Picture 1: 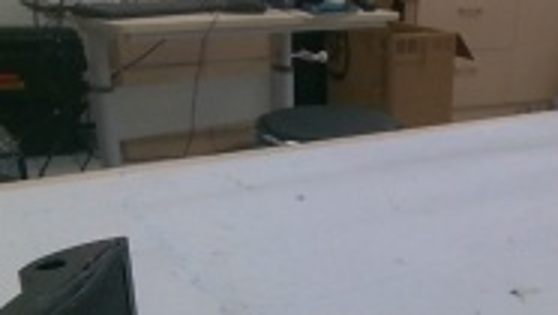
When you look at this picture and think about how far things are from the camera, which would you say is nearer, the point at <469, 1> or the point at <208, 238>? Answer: the point at <208, 238>
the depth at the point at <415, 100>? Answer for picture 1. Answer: 2.33 m
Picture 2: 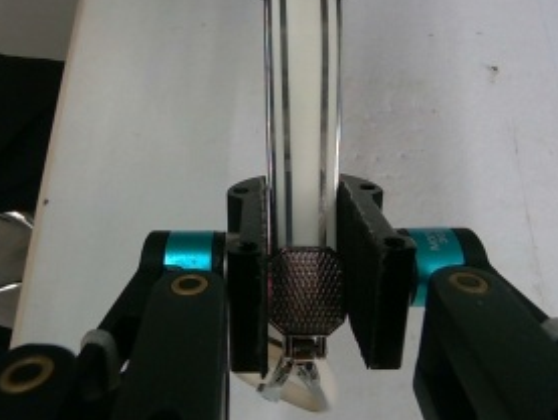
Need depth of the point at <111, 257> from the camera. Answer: 0.22 m
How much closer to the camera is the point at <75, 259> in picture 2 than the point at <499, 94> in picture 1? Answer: 2.81 m
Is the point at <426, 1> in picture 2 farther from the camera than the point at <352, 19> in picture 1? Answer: no
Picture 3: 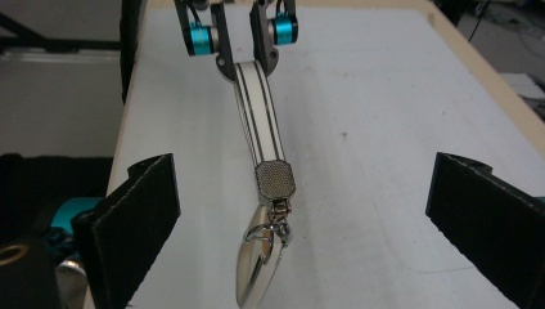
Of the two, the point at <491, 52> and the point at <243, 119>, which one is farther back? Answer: the point at <491, 52>
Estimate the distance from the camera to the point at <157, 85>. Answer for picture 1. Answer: 1.99 m
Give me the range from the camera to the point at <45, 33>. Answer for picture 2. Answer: 0.97 m
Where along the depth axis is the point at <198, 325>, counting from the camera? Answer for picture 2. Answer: 0.06 m
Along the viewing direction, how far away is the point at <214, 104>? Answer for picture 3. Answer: 0.35 m
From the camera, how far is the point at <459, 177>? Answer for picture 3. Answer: 0.08 m
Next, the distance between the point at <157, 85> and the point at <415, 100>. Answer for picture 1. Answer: 0.90 m
